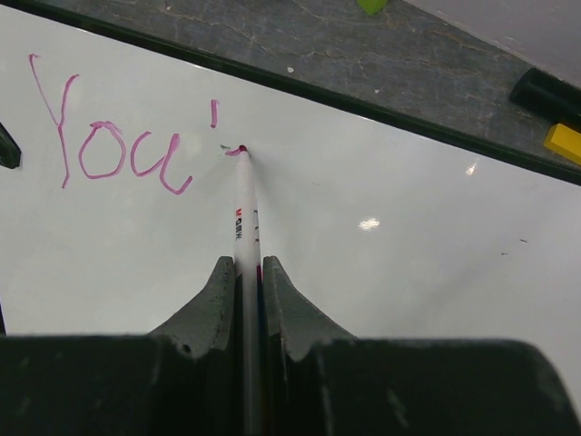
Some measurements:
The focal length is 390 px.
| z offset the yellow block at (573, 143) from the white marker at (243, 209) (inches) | 11.2 |
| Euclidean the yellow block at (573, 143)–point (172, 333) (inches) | 19.7 |
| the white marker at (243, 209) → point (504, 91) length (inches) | 16.6 |
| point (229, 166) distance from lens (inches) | 7.7 |
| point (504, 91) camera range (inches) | 18.1 |
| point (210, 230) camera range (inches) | 8.6 |
